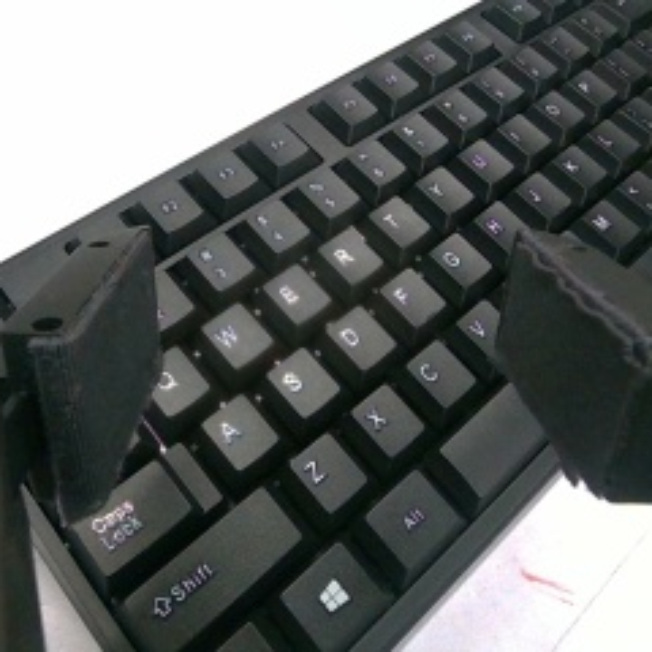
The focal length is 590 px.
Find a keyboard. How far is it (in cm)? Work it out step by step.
Position in the image: (639, 129)
Edges: (333, 81), (553, 472)
Size in the image = √((553 − 333)² + (472 − 81)²) = 449 px
Physical size ≈ 13.3 cm
Distance = focal length × physical size ÷ size in the image = 590 × 13.3 ÷ 449 = 17.5 cm
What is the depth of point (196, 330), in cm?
14.6
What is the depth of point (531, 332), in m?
0.096
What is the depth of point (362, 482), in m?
0.130
